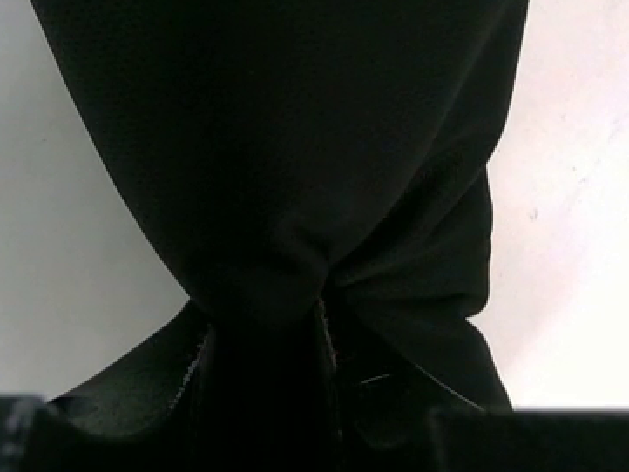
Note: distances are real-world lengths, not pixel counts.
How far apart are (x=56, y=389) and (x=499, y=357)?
5.44 inches

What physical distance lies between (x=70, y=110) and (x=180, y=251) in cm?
4.3

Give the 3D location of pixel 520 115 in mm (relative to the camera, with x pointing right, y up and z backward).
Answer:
(59, 35, -199)

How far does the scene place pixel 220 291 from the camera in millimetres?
115

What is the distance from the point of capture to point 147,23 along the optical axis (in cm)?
10.3

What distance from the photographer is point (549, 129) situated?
20.7cm

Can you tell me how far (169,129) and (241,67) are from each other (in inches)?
0.61

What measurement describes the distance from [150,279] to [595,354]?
0.562 ft

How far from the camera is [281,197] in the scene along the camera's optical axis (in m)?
0.116

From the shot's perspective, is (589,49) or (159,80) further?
(589,49)

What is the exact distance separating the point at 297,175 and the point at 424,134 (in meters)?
0.028

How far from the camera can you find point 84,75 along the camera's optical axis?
0.108m

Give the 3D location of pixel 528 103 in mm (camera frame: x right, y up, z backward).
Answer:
(62, 39, -199)

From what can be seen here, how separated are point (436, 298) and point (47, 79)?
0.313 ft

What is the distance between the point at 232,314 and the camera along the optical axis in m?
0.113

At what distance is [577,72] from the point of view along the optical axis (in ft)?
0.674

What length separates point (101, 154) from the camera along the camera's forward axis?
116mm

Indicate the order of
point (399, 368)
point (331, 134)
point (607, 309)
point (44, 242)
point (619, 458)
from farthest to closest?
point (607, 309) → point (44, 242) → point (331, 134) → point (399, 368) → point (619, 458)

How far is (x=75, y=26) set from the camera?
0.104 metres

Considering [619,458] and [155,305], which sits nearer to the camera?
[619,458]

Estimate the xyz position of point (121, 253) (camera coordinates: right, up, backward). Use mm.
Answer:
(-43, -4, -151)

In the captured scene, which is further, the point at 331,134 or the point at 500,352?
the point at 500,352

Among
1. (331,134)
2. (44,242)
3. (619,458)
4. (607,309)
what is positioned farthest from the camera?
(607,309)
